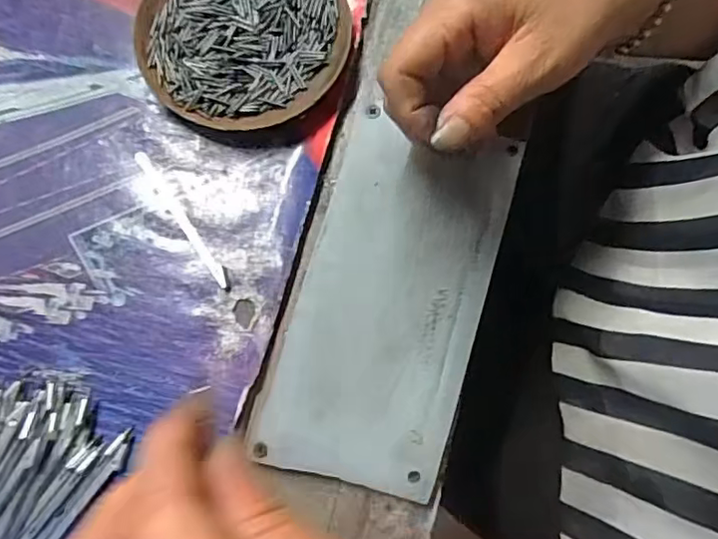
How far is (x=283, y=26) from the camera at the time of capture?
0.333 meters

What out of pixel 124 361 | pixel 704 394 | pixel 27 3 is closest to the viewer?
pixel 704 394

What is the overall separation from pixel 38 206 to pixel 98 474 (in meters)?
0.148

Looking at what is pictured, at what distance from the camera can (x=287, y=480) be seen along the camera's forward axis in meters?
0.294

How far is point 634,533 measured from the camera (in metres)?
0.304

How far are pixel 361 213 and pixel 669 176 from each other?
0.184 metres

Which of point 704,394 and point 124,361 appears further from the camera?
point 124,361

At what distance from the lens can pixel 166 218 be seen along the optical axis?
32.1 cm

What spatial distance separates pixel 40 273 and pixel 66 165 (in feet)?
0.204

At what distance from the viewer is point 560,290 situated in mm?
392

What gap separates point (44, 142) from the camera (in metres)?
0.329

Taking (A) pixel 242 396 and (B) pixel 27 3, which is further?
(B) pixel 27 3

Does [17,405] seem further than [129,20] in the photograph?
No

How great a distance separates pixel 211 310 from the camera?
0.312 metres

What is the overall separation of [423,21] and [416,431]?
191 mm

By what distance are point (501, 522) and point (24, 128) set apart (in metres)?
0.407

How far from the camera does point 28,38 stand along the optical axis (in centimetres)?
34.0

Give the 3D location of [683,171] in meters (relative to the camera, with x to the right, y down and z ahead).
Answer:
(0.184, -0.056, 0.333)

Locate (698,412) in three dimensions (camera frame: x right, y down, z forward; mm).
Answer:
(155, 65, 267)

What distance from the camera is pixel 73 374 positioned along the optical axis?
306 mm

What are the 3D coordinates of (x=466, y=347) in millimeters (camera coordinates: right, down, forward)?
(55, 40, 300)

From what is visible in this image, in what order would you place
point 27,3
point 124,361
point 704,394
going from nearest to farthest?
point 704,394
point 124,361
point 27,3

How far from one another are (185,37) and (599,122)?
0.289 m
